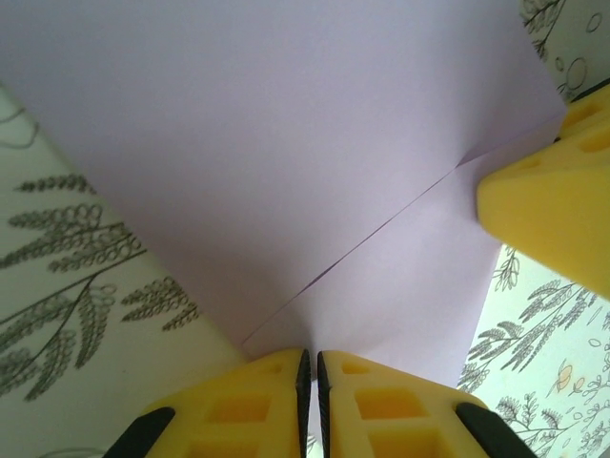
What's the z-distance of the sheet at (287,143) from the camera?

0.075 metres, roughly.

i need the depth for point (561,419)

Point (561,419) sits about 0.184 metres away.

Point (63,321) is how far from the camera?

Maybe 0.066 metres.

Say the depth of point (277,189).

Estimated at 0.077 metres.

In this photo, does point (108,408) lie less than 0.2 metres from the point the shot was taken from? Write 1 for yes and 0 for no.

1

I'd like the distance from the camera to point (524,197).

Its depth is about 0.085 metres.

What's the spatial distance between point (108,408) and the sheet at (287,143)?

My estimate is 0.065 metres.

